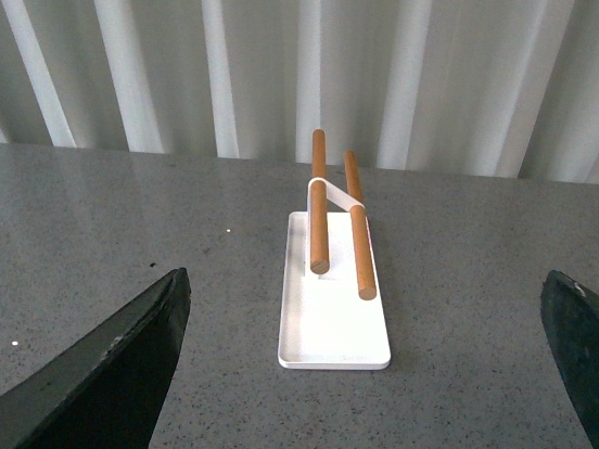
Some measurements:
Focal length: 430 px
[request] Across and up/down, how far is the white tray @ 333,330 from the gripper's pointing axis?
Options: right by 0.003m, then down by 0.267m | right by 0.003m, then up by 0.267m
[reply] right by 0.003m, then down by 0.267m
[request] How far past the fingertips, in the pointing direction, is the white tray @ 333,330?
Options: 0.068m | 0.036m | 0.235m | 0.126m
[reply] 0.235m
